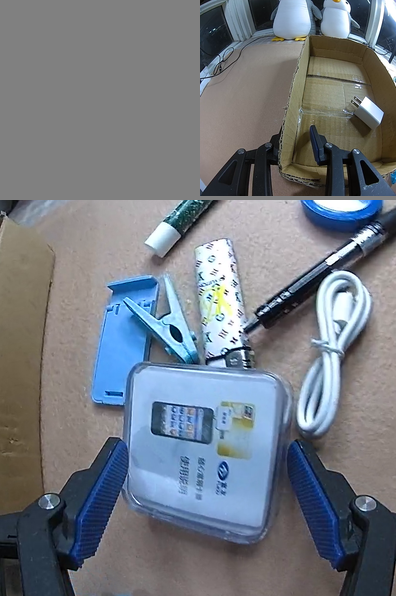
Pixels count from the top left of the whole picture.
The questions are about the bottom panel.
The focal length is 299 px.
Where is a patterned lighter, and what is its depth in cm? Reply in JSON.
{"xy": [221, 300], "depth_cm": 14.8}
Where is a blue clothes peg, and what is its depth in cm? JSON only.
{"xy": [167, 330], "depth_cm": 15.1}
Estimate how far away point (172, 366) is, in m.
0.124
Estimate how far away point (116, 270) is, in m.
0.197
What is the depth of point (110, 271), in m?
0.199
